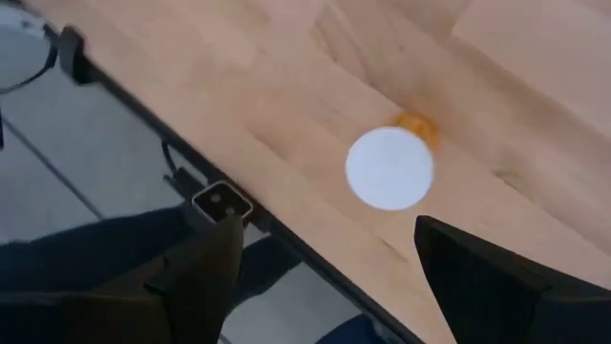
Of the spot at pixel (347, 132) and the spot at pixel (99, 83), the more distant from the viewpoint is the spot at pixel (99, 83).
The straight-line distance between the table @ (239, 86) and the spot at pixel (400, 233) is 178 millimetres.
Measured from the camera, the spot at pixel (400, 233) sits behind the spot at pixel (515, 321) by 177 millimetres.
Along the camera's viewing axis, the table @ (239, 86) is 262 millimetres out.
The actual distance between the spot at pixel (515, 321) and the spot at pixel (99, 83) is close to 416 millimetres.
